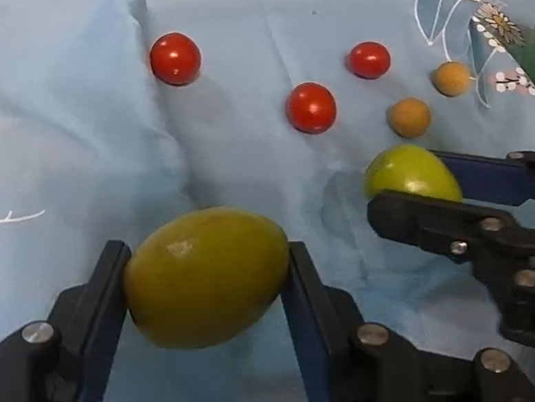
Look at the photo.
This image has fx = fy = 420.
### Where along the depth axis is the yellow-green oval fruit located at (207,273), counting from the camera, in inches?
About 3.8in from the camera.

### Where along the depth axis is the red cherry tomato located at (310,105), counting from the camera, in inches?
About 9.1in from the camera.

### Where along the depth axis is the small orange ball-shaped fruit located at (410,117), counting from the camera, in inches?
About 9.4in from the camera.

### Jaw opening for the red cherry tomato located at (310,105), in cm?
I'd say 2.9cm.

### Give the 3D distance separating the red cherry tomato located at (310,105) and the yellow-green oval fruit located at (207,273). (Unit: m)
Around 0.156m.

